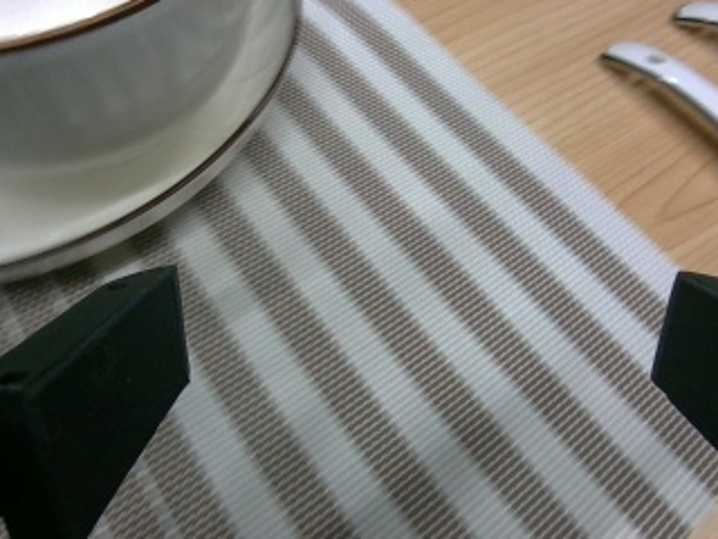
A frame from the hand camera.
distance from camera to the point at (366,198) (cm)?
Roughly 16.2 centimetres.
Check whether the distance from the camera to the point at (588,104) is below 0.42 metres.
yes
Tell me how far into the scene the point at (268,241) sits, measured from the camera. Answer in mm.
I'd say 153 millimetres.
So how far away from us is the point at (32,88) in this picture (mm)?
It's roughly 91 millimetres from the lens.
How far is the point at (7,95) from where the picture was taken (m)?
Roughly 0.091 metres from the viewpoint.
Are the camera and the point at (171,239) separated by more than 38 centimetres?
no
